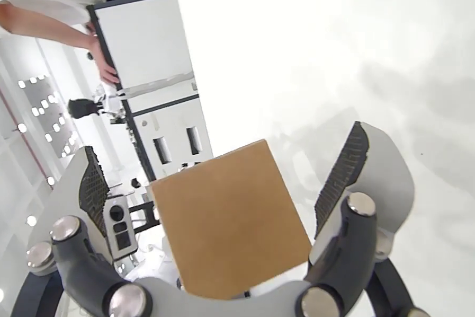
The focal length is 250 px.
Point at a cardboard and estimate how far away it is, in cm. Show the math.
Location: (229, 218)
Edge pixels: (205, 161), (255, 285)
Apparent size = sqrt((255 - 205)^2 + (285 - 161)^2) = 134 px
Real size ≈ 8.2 cm
Depth = focal length * real size / apparent size = 250 * 8.2 / 134 = 15.3 cm
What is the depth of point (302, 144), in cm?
29.2
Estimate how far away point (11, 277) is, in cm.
573.8
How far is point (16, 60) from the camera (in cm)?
590.0
